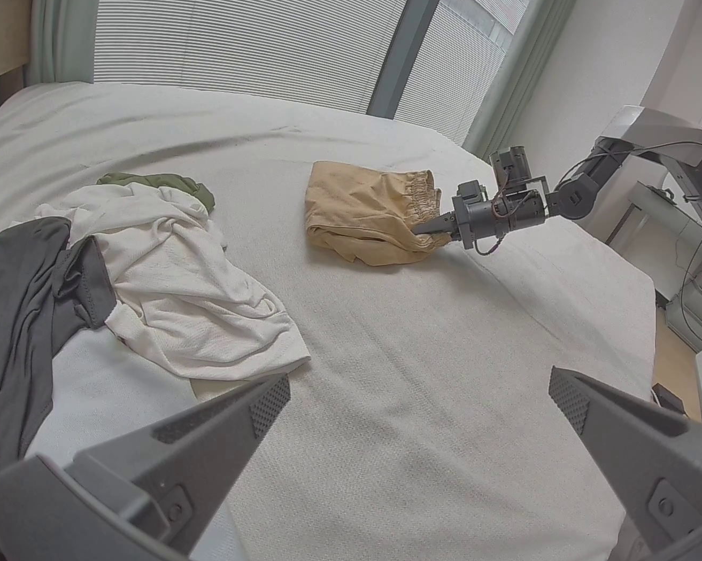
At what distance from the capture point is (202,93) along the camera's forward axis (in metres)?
0.787

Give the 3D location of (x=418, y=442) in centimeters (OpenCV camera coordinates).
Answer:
(5.2, 14.2, 22.1)

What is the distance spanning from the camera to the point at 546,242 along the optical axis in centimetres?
60.6

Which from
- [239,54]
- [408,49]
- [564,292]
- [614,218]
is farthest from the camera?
[614,218]

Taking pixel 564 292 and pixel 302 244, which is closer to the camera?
pixel 302 244

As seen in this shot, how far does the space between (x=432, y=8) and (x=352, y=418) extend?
161.0 cm

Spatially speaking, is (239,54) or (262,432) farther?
(239,54)

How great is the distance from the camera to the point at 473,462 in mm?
210

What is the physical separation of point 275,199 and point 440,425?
382 millimetres

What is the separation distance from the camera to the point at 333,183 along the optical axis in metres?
0.454

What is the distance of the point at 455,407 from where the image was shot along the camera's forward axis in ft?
0.827

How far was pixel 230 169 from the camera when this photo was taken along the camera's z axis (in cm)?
45.5

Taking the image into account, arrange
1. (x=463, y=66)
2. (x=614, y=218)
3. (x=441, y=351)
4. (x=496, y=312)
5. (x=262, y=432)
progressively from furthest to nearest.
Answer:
1. (x=614, y=218)
2. (x=463, y=66)
3. (x=496, y=312)
4. (x=441, y=351)
5. (x=262, y=432)

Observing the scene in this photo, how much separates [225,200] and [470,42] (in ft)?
5.468

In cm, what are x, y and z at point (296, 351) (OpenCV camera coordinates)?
(-5.0, 6.4, 25.3)

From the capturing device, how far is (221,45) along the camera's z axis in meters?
0.832

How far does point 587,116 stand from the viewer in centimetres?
117.7

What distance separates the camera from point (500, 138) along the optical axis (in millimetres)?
1600

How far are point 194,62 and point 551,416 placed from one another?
143.3 centimetres

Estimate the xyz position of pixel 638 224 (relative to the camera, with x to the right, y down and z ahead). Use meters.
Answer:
(2.311, -0.374, 1.452)

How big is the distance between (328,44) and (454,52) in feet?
2.414

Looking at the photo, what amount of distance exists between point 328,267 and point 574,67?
2.191m

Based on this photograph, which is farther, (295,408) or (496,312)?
(496,312)
